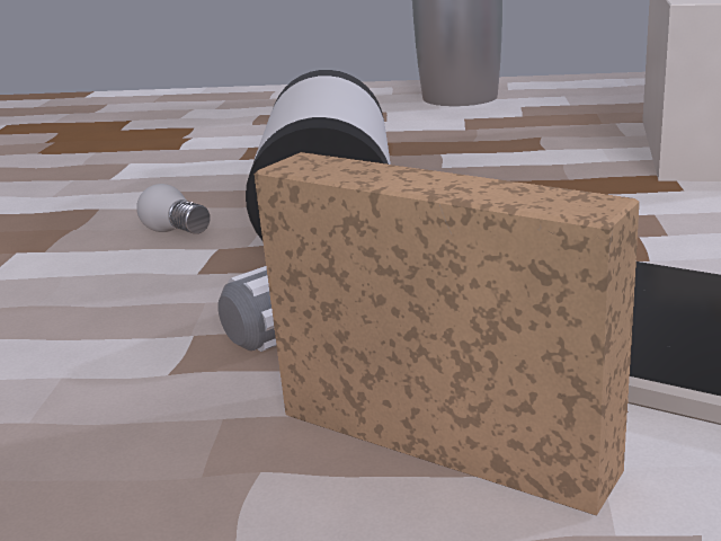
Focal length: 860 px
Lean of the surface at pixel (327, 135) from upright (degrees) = 0
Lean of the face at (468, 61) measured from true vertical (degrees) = 4
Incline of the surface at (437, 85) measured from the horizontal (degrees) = 85
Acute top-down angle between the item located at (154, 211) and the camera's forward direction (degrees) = 44
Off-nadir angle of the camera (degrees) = 66
